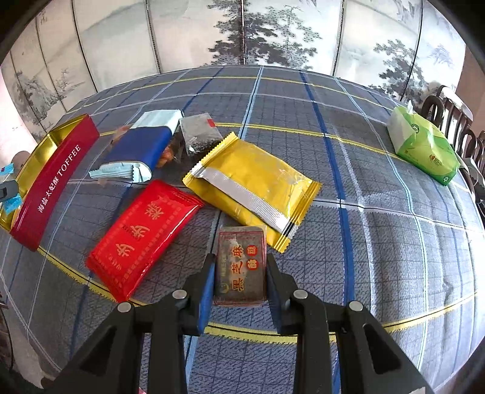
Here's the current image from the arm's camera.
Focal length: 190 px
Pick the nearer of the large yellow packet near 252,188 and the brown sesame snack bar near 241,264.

the brown sesame snack bar

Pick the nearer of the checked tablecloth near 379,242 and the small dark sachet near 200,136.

the checked tablecloth

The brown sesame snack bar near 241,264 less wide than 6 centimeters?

yep

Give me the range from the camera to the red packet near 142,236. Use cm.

~12.6 centimeters

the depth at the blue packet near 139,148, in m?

~0.141 meters

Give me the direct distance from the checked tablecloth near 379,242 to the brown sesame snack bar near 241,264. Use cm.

~12.1 centimeters

